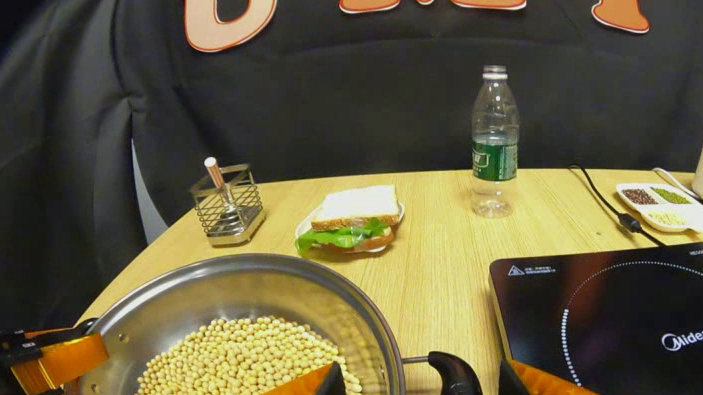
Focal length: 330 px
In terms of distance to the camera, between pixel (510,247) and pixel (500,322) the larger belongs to pixel (510,247).
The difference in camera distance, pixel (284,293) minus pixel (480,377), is 7.7 centimeters.
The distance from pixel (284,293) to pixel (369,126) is 47.3 centimeters.
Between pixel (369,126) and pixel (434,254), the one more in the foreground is pixel (434,254).
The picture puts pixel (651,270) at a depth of 17.8 centimeters.
